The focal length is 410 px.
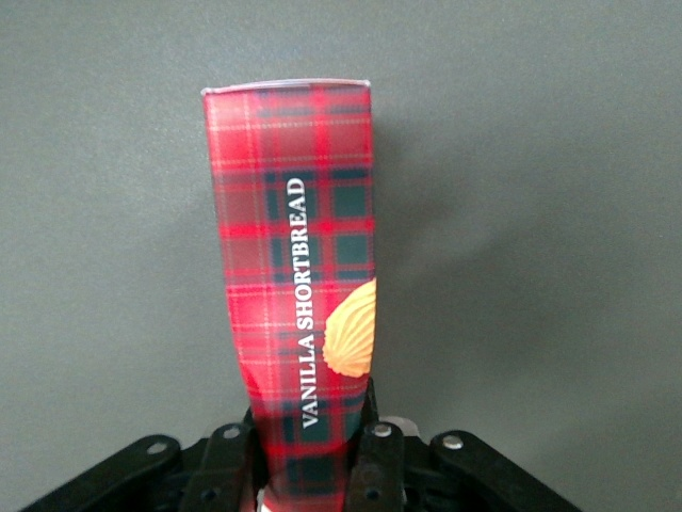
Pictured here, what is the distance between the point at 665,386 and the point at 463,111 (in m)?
0.19

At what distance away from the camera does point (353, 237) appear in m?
0.10

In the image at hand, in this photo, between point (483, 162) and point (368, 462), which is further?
point (483, 162)

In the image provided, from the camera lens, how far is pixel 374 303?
10.9 cm

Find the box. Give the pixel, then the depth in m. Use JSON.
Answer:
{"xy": [298, 257], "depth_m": 0.104}

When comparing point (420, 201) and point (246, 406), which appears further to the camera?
point (246, 406)

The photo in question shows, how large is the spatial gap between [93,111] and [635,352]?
30.2cm

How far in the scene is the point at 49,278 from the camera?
0.689 ft

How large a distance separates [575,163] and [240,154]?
0.17 meters

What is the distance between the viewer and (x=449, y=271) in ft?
0.69

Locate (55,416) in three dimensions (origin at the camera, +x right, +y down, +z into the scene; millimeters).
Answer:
(-161, 86, 229)

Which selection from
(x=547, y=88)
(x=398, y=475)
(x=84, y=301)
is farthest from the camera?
(x=84, y=301)

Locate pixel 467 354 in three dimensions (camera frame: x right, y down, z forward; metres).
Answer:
(0.067, 0.050, 0.223)

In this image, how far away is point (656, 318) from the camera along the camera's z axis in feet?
0.72

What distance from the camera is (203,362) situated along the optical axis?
0.22 m

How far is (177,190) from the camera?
20.0cm

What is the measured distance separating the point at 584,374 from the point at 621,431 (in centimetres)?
4.5

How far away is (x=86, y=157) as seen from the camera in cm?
19.5
